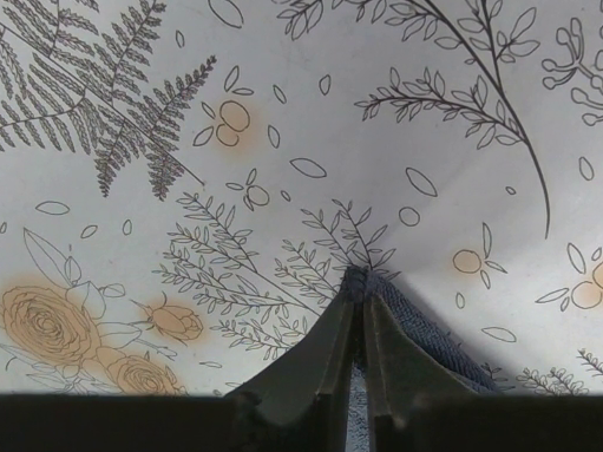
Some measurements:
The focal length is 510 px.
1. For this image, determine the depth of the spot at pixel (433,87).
The camera is 4.9 inches from the spot at pixel (433,87).
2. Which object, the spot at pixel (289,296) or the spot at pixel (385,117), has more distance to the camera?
The spot at pixel (289,296) is farther.
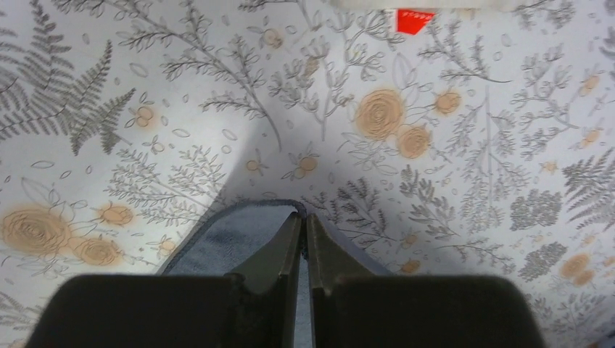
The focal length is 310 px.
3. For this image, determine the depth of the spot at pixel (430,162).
The camera is 10.5 inches from the spot at pixel (430,162).
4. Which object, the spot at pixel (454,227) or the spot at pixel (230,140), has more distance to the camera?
The spot at pixel (454,227) is farther.
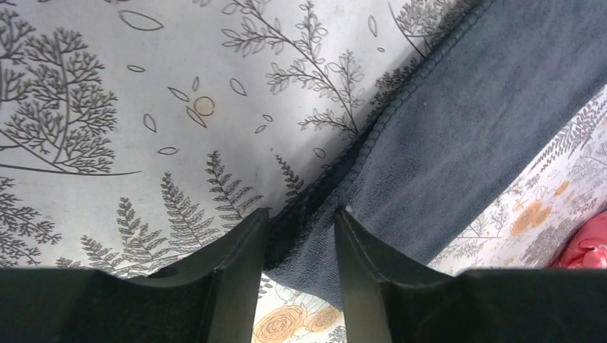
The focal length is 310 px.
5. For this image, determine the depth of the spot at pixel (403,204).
The camera is 7.3 inches from the spot at pixel (403,204).
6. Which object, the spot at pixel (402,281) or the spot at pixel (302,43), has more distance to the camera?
The spot at pixel (302,43) is farther.
